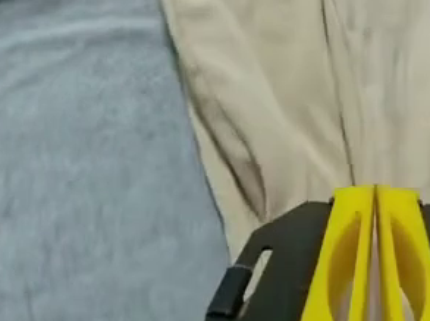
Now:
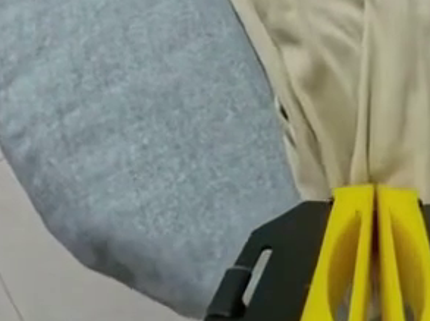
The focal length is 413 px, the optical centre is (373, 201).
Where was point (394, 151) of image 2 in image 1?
out of view
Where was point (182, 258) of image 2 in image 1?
out of view
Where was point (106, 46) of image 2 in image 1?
[77, 228]
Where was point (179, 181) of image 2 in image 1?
out of view
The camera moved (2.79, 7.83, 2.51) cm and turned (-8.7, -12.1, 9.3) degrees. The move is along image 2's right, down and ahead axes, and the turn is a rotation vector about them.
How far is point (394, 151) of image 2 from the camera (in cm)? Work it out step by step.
Match in image 1: out of view, so can't triangulate
Depth ≈ 17.8 cm
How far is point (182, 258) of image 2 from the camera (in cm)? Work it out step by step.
Match in image 1: out of view, so can't triangulate
Depth ≈ 16.0 cm
